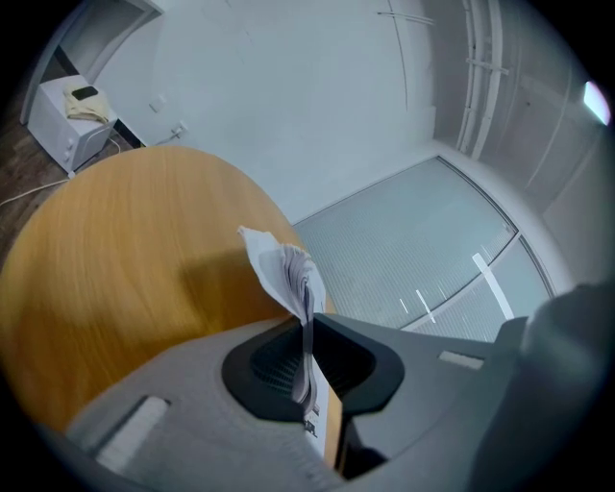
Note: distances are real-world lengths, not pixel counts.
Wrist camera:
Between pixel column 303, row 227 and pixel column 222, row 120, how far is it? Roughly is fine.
1.03 m
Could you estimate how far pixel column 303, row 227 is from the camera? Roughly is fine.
1.28 m
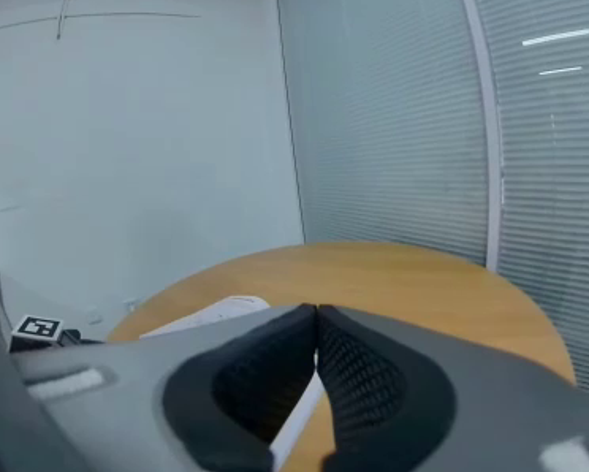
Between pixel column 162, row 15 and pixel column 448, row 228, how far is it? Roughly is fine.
2.00 m
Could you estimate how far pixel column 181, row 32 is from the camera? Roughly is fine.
1.14 m
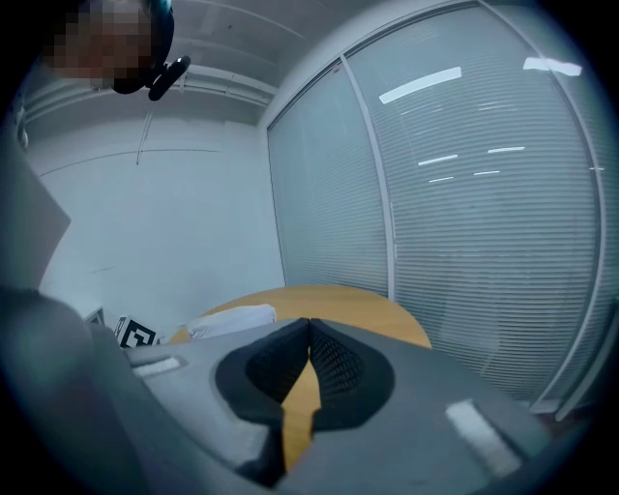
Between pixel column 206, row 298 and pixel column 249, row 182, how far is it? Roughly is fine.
1.34 m
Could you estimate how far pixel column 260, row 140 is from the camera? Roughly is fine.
1.54 m
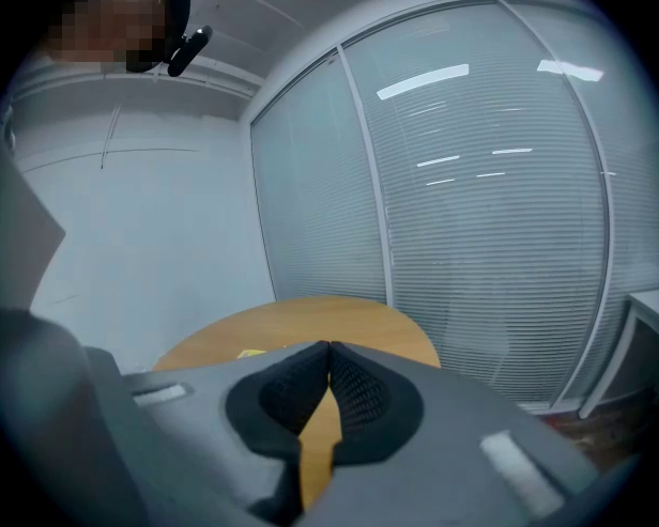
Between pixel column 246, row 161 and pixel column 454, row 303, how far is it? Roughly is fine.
2.00 m
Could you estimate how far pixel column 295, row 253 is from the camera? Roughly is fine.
1.18 m
